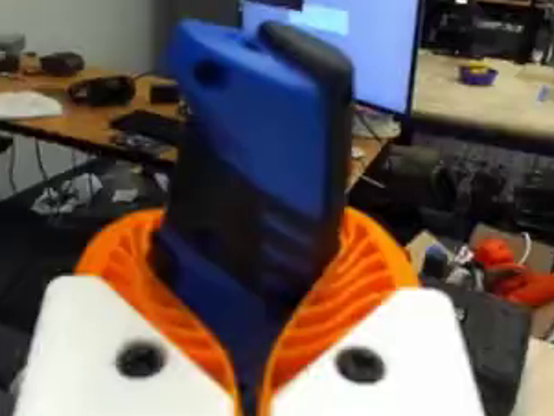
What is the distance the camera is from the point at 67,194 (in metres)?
3.012

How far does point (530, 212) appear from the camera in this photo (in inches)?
109.40

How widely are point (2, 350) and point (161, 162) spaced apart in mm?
1180

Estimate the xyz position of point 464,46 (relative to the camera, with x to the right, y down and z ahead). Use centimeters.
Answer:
(84.1, -72.8, 306.7)

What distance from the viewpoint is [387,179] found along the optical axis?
2.730 metres

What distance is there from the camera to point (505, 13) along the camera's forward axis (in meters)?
5.175

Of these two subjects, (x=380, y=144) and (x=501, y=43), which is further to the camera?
(x=501, y=43)

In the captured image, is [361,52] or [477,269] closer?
[477,269]

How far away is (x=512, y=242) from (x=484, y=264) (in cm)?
13.1

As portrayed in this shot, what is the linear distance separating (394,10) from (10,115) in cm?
107.4

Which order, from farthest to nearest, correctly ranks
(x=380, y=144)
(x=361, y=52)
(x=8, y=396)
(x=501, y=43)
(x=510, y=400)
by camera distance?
(x=501, y=43)
(x=380, y=144)
(x=361, y=52)
(x=510, y=400)
(x=8, y=396)

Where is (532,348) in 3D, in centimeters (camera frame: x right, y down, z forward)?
(31.9, 17.6, 88.4)

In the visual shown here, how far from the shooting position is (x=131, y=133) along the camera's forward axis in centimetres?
175.3

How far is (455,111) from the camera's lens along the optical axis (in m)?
2.290

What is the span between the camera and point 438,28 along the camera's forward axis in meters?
3.024

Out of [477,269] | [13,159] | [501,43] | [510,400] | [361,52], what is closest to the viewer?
[510,400]

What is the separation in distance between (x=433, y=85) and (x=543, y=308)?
1585 mm

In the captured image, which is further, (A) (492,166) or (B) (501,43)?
(B) (501,43)

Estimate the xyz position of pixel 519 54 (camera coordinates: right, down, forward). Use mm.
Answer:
(1555, -994, 4411)

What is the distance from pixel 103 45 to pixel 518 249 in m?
2.521

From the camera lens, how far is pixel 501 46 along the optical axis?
4.539m

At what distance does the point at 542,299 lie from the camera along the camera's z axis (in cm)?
111.2

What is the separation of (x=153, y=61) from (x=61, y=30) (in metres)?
0.767
